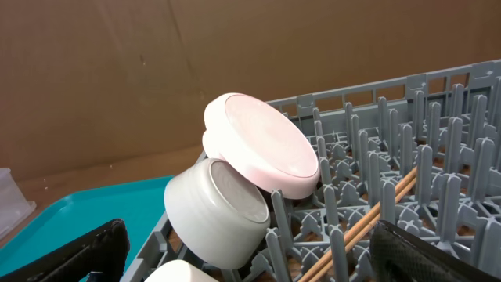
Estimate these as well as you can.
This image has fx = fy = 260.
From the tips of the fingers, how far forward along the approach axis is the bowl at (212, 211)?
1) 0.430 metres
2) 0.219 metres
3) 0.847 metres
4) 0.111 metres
4)

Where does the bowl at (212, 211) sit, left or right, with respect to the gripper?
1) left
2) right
1)

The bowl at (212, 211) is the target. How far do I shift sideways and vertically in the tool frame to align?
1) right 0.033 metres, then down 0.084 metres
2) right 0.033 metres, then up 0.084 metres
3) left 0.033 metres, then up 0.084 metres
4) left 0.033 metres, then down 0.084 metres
4)

